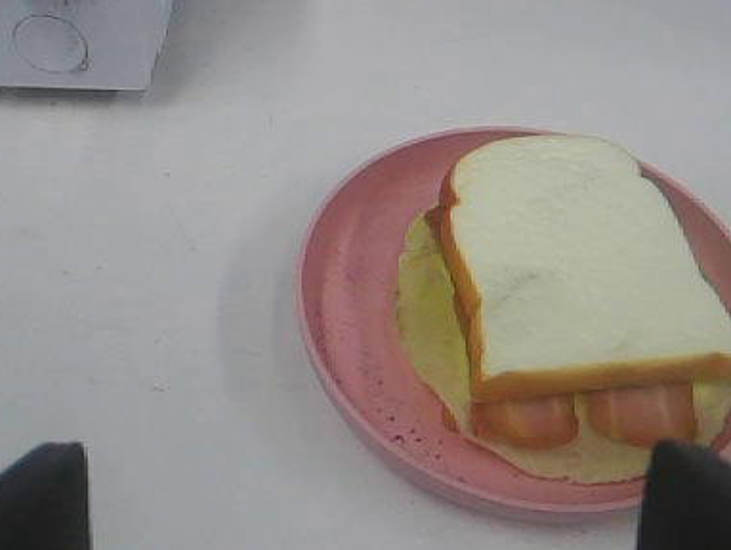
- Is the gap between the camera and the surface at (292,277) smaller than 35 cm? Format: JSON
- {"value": false}
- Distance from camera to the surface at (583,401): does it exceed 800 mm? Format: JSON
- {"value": false}
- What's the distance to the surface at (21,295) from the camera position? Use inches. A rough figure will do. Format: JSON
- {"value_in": 17}
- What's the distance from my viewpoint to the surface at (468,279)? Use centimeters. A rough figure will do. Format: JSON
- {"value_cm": 39}
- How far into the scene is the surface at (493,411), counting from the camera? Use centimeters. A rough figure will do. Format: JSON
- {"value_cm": 38}
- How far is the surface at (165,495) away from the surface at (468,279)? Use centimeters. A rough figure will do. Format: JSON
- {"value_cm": 15}
